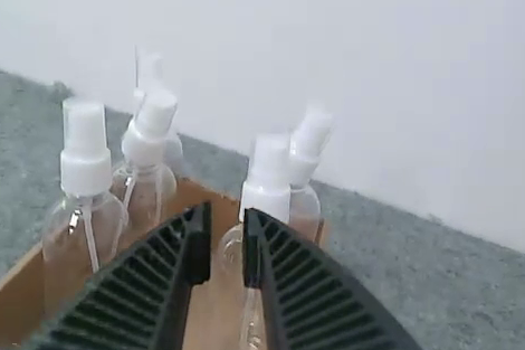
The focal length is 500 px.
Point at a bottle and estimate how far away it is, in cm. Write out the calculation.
Location: (86, 223)
Edge pixels: (52, 206), (125, 217)
Apparent span = √((125 − 52)² + (217 − 206)²) = 74 px
Physical span ≈ 3.6 cm
Distance from the camera = focal length × physical span / apparent span = 500 × 3.6 / 74 = 24.3 cm
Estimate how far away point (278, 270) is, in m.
0.103
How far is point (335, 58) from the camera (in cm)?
44.4
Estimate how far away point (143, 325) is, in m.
0.088
